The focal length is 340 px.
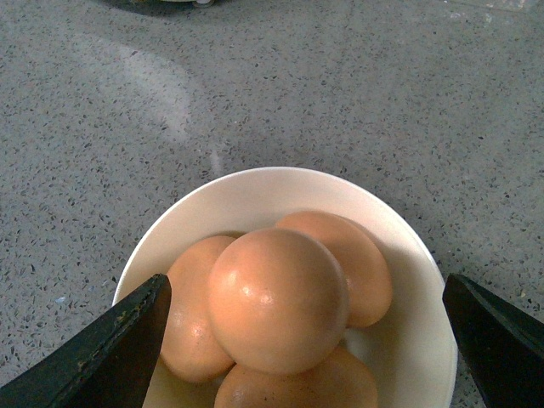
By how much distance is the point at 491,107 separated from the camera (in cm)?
22.7

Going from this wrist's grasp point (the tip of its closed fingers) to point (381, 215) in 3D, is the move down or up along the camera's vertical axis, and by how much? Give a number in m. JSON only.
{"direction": "up", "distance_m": 0.020}

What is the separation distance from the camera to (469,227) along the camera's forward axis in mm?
184

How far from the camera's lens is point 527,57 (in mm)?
252

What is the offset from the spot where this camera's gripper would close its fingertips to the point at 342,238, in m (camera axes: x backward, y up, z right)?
(-0.034, 0.011, 0.020)

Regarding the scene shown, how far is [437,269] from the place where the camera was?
0.122 m

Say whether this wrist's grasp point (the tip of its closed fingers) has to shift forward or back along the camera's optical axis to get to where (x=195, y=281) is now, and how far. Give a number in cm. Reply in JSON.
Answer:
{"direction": "forward", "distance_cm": 2.6}

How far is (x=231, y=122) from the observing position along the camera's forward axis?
22.1 centimetres

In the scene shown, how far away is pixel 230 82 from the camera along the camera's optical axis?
0.240 meters

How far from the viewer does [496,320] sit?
0.254 ft

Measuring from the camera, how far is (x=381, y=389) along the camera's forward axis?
126 millimetres

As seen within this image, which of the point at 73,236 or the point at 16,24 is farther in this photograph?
the point at 16,24

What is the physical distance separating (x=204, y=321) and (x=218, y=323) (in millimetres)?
26

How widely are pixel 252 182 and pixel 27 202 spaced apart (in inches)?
5.59

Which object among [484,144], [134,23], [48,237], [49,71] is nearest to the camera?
[48,237]

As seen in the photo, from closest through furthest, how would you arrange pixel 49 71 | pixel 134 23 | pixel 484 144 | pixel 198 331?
pixel 198 331 → pixel 484 144 → pixel 49 71 → pixel 134 23

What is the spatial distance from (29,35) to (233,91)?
0.180 m

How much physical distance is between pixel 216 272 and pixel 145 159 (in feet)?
0.439

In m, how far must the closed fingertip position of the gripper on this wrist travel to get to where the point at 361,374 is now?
0.046

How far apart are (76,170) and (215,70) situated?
0.118m

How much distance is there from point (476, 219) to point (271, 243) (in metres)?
0.145

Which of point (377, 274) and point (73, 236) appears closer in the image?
point (377, 274)

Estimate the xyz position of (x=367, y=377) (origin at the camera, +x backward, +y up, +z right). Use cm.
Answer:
(-11.8, -6.0, 3.3)

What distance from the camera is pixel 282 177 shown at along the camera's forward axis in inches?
5.66

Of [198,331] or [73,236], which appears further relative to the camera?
[73,236]

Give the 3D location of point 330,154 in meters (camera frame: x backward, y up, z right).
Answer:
(-0.208, 0.033, 0.035)

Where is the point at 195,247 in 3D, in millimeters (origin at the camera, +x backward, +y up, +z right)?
(-136, -16, -31)
